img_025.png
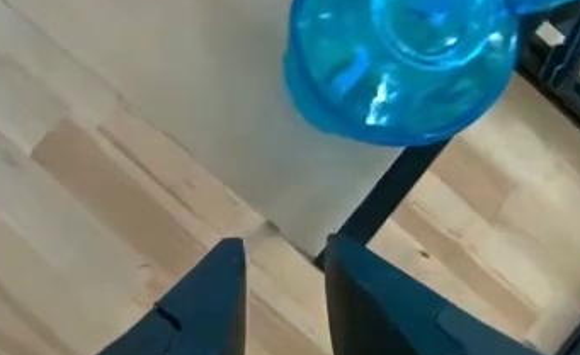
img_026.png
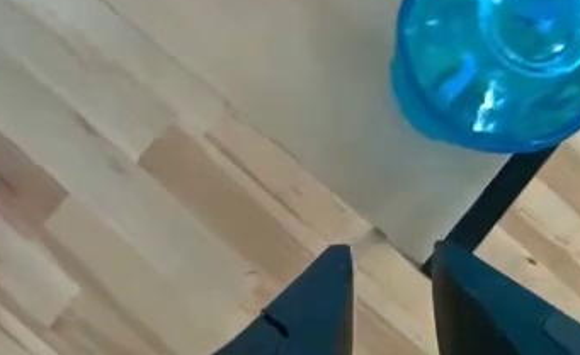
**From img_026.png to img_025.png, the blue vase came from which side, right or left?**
right

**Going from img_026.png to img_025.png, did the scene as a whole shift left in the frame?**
yes

